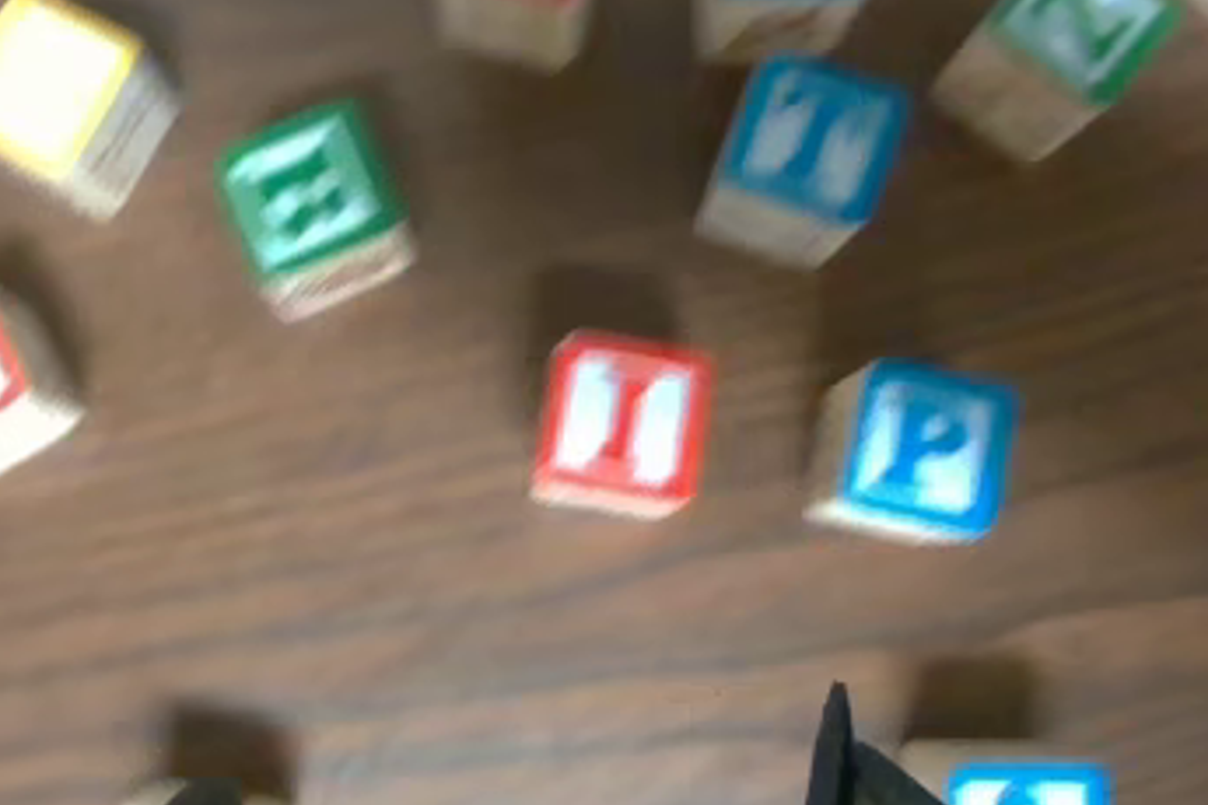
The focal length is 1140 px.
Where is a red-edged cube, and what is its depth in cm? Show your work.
Location: (628, 390)
Edges: (611, 509), (638, 339)
Apparent size = sqrt((638 - 611)^2 + (509 - 339)^2) = 172 px
Actual size ≈ 3.4 cm
Depth = focal length * actual size / apparent size = 1140 * 3.4 / 172 = 22.5 cm
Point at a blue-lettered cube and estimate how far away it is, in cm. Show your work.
Location: (814, 141)
Edges: (727, 138), (880, 189)
Apparent size = sqrt((880 - 727)^2 + (189 - 138)^2) = 161 px
Actual size ≈ 3.2 cm
Depth = focal length * actual size / apparent size = 1140 * 3.2 / 161 = 22.7 cm
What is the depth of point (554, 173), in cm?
25.9
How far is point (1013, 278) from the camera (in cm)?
25.5
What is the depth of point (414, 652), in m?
0.248
